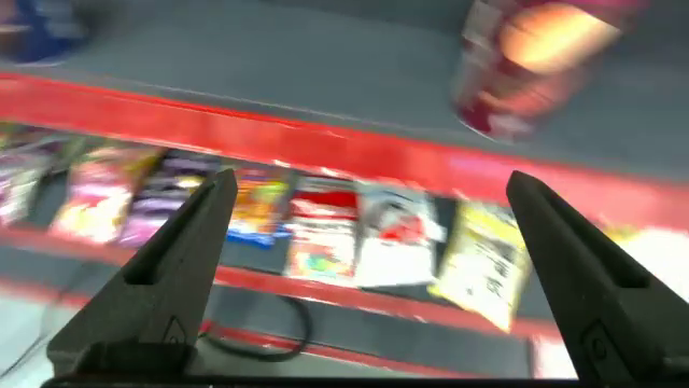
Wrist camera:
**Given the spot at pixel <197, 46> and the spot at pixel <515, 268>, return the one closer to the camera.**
the spot at pixel <197, 46>

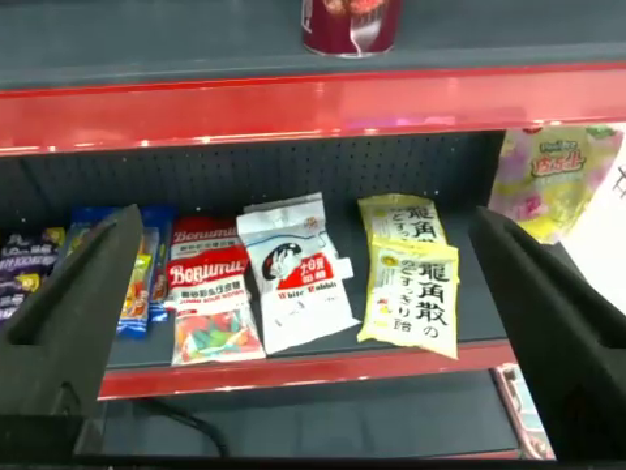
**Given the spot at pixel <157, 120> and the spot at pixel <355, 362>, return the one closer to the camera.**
the spot at pixel <157, 120>

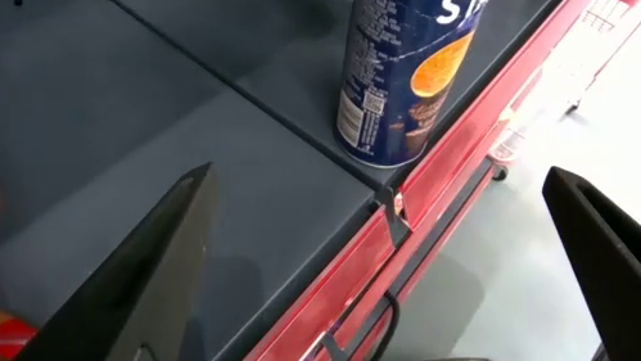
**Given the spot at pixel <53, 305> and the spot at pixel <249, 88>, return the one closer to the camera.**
the spot at pixel <53, 305>

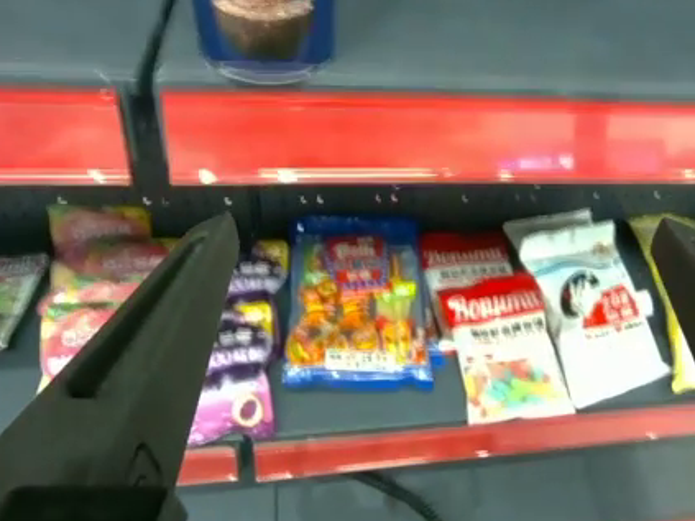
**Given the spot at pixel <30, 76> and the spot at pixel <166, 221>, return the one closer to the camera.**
the spot at pixel <30, 76>

